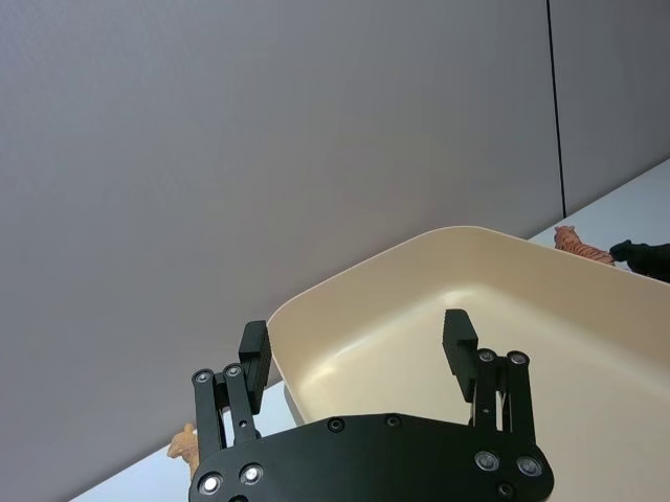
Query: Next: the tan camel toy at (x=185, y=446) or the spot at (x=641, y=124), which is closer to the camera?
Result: The tan camel toy at (x=185, y=446).
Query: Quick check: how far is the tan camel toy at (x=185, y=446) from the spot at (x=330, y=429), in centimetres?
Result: 20.3 cm.
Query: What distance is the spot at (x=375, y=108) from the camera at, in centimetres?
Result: 39.9 cm.
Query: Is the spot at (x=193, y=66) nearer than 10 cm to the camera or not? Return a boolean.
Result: False
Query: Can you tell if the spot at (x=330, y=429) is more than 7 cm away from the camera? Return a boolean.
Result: True
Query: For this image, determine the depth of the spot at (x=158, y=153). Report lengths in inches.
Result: 12.6 in.
